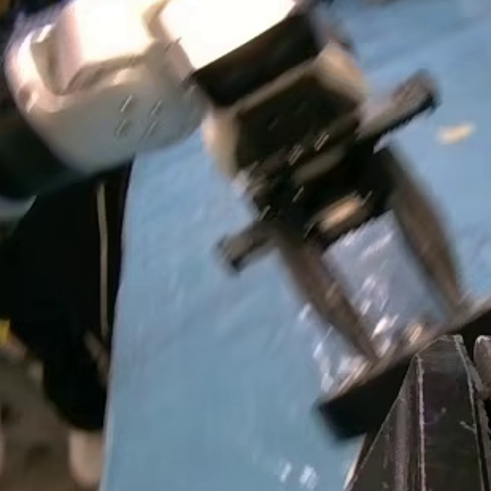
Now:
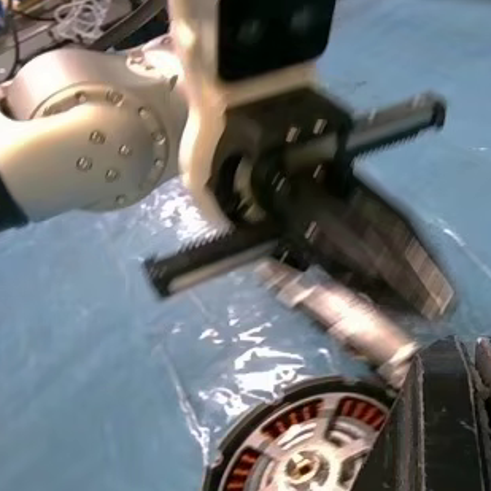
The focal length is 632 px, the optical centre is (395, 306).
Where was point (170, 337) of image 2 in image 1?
hidden
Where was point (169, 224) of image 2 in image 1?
hidden
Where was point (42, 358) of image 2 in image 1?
[189, 297]
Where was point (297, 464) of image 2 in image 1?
hidden
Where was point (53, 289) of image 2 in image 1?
[207, 229]
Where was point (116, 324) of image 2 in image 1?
[267, 277]
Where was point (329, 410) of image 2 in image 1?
out of view
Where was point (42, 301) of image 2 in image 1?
[195, 238]
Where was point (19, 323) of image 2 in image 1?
[172, 257]
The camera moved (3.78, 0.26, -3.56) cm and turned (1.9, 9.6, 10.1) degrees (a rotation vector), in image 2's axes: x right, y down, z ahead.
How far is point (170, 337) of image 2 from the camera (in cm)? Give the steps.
In image 1: hidden, so can't triangulate
Depth ≈ 38.5 cm
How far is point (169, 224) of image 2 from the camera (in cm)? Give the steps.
In image 1: hidden, so can't triangulate
Depth ≈ 50.0 cm
